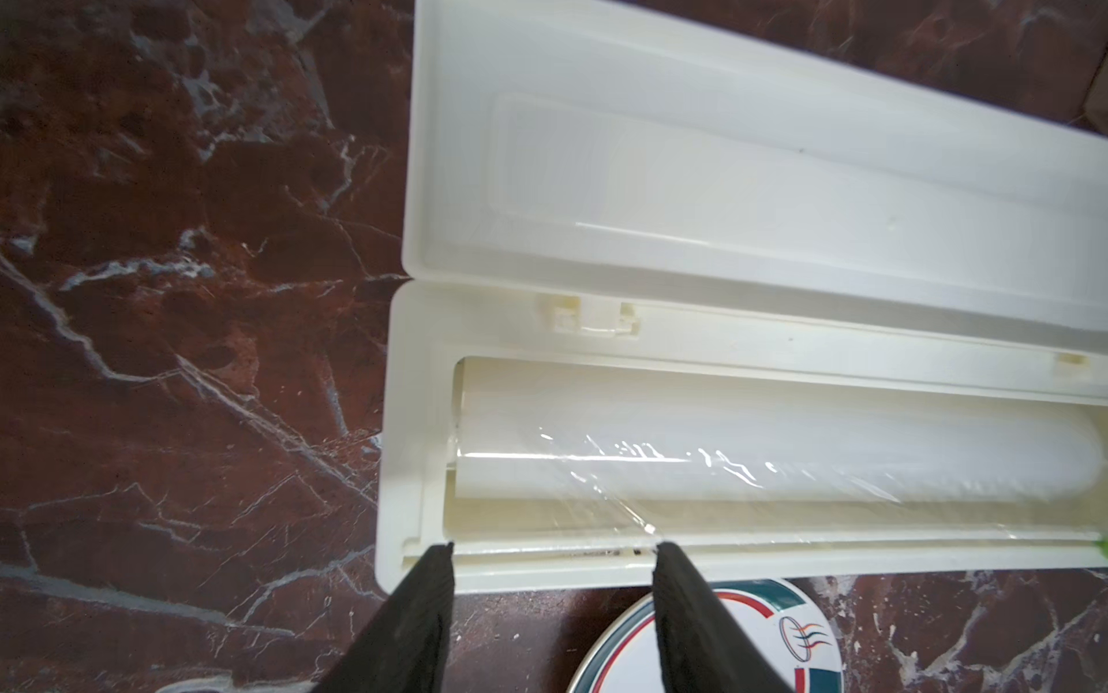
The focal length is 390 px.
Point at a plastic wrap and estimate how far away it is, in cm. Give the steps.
Pixel: (598, 455)
Edges: (771, 542), (782, 381)
Span in the image = √((782 - 771)² + (542 - 381)²) = 161 px
Real span ≈ 5.7 cm
Depth = focal length × real span / span in the image = 390 × 5.7 / 161 = 13.8 cm
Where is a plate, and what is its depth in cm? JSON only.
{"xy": [775, 612], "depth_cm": 23.1}
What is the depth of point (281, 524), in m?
0.183
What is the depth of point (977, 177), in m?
0.143
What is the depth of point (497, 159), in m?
0.112
